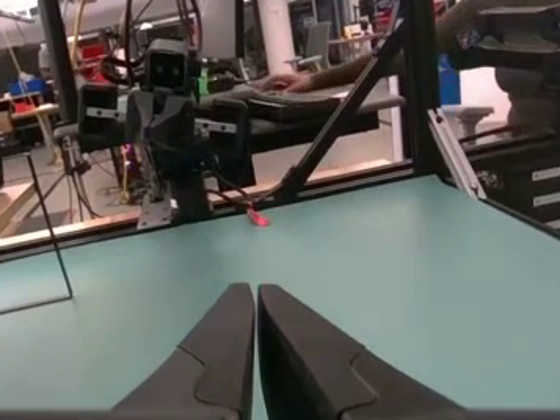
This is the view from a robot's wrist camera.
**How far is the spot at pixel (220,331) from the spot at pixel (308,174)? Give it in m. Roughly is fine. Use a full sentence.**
The 3D distance between the spot at pixel (220,331) and the spot at pixel (308,174) comes to 0.57 metres.

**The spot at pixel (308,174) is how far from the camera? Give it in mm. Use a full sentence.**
Measured from the camera, the spot at pixel (308,174) is 644 millimetres away.

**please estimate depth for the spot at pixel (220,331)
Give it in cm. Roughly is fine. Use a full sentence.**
The camera sees the spot at pixel (220,331) at a depth of 8 centimetres.

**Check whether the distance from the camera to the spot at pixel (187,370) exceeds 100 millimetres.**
no

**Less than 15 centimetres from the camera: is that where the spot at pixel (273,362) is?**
yes

